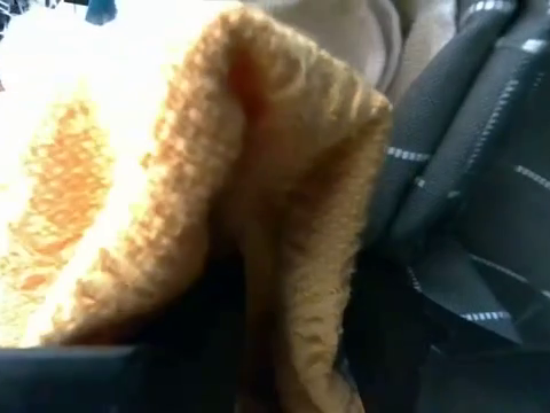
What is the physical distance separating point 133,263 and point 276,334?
0.040m

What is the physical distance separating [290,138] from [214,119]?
0.017m

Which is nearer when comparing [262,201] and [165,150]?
[165,150]

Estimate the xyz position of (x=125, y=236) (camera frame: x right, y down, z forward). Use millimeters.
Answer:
(-26, 5, 62)

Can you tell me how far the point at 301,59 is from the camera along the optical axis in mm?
65

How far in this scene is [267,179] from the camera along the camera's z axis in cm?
8.0

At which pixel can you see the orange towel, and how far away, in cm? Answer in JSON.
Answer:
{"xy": [285, 265], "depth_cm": 8.4}

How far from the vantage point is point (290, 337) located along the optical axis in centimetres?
8.2

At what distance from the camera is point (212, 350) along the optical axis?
6.0 centimetres

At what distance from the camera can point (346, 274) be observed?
8.0 cm

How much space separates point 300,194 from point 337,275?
1.9 cm

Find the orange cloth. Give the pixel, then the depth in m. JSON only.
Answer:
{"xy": [155, 172], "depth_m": 0.062}

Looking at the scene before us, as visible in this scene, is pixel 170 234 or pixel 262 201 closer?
pixel 170 234

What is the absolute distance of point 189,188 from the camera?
63 millimetres

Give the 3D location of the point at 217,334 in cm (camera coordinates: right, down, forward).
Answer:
(-1.0, 2.2, 6.2)

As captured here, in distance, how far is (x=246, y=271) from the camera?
89 mm

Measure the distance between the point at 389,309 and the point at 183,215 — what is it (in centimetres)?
4.3

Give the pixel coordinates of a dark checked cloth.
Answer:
(486,241)

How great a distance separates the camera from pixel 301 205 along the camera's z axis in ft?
0.271
